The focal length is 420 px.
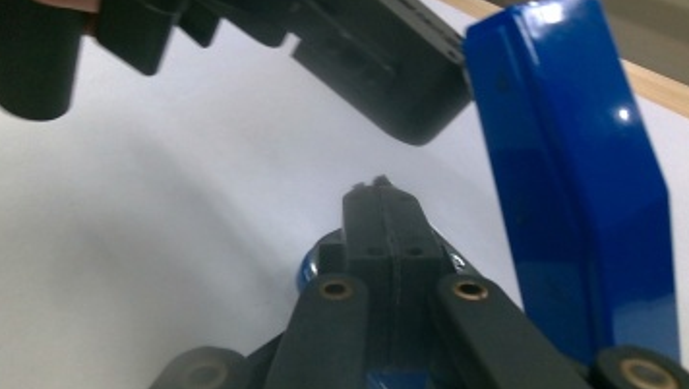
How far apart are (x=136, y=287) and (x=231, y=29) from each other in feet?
0.779

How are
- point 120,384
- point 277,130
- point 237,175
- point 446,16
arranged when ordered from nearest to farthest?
point 120,384 < point 237,175 < point 277,130 < point 446,16

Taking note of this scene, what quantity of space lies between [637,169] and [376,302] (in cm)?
5.6

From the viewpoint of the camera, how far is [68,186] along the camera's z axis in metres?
0.197

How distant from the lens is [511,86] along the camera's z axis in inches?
3.13

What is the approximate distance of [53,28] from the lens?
0.117 m

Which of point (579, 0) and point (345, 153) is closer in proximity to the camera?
point (579, 0)

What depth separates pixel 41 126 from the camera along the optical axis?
0.231 metres

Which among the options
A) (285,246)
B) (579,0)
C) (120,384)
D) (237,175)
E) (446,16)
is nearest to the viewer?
(579,0)

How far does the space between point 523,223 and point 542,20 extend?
0.130 feet

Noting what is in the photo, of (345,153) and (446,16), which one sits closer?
(345,153)

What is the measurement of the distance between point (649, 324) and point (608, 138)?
40 millimetres

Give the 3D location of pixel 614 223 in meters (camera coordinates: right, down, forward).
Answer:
(0.051, 0.005, 0.080)

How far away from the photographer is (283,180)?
20.6cm

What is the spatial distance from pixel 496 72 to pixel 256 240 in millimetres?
125

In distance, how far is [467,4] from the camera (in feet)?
1.492

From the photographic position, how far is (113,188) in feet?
0.649

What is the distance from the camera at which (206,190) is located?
0.199 meters

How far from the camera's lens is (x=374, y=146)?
0.229 metres

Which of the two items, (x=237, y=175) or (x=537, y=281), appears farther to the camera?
(x=237, y=175)

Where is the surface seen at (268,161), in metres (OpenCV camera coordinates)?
(-0.039, -0.017, 0.216)

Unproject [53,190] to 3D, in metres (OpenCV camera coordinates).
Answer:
(-0.137, -0.002, 0.195)

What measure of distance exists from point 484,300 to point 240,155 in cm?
17.4
